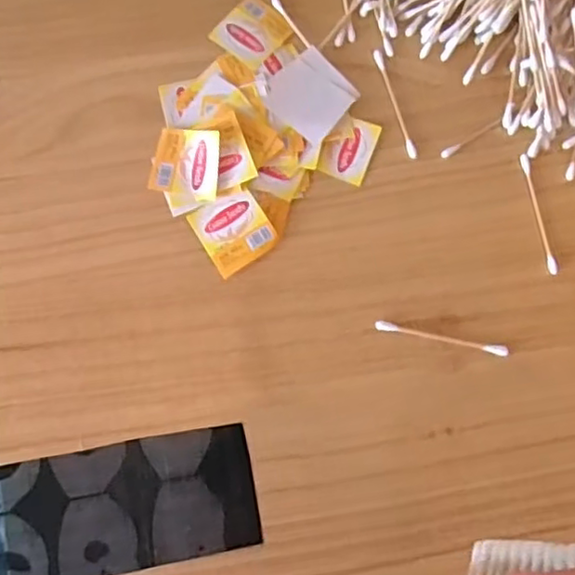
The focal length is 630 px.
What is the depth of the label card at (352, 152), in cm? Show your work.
Edge pixels: (360, 119), (336, 180)
Physical size ≈ 3.8 cm
Size in pixels = √((360 - 336)² + (180 - 119)²) = 66 px
Distance from the camera = focal length × physical size / size in pixels = 630 × 3.8 / 66 = 36.3 cm
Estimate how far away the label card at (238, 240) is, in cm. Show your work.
Edge pixels: (215, 199), (254, 262)
Physical size ≈ 4.2 cm
Size in pixels = √((254 - 215)² + (262 - 199)²) = 74 px
Distance from the camera = focal length × physical size / size in pixels = 630 × 4.2 / 74 = 35.8 cm
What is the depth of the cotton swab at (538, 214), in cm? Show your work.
Edge pixels: (522, 153), (555, 276)
Physical size ≈ 7.3 cm
Size in pixels = √((555 - 522)² + (276 - 153)²) = 127 px
Distance from the camera = focal length × physical size / size in pixels = 630 × 7.3 / 127 = 36.2 cm
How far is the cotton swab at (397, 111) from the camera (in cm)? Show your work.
Edge pixels: (375, 49), (414, 160)
Physical size ≈ 7.0 cm
Size in pixels = √((414 - 375)² + (160 - 49)²) = 118 px
Distance from the camera = focal length × physical size / size in pixels = 630 × 7.0 / 118 = 37.4 cm
